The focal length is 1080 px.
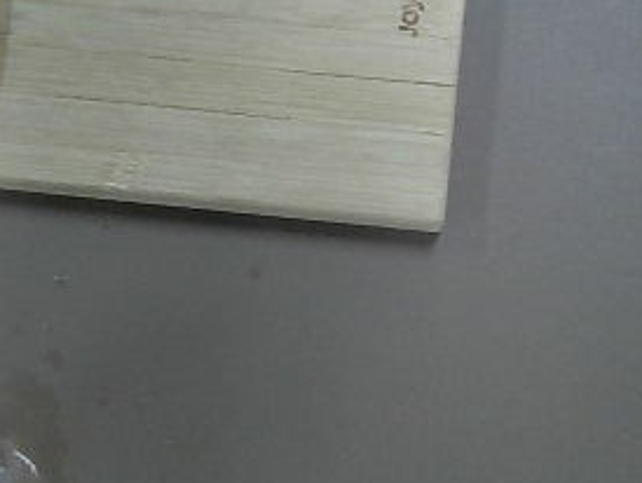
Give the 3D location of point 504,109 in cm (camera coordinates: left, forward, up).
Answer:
(-8.4, 49.1, 6.0)

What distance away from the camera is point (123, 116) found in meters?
0.489

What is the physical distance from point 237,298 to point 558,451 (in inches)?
6.08

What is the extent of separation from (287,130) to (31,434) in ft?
0.573

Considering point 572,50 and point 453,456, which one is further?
point 572,50

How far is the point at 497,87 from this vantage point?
19.42 inches

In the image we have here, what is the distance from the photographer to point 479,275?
477mm

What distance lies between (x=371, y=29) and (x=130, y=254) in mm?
149

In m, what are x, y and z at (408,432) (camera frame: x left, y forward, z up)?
(-0.038, 0.466, -0.082)

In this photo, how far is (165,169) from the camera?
0.483 m

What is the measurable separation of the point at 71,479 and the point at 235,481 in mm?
72

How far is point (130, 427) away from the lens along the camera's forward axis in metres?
0.477

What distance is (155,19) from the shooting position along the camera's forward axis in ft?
1.630

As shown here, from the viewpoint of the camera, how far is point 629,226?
0.476 m

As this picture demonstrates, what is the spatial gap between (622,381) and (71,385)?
0.240m

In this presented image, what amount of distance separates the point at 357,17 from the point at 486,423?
189 millimetres

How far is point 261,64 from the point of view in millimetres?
489

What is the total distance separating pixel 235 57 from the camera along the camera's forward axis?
1.609ft

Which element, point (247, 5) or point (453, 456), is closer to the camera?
point (453, 456)

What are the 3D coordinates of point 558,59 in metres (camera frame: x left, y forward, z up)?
(-0.109, 0.493, 0.083)
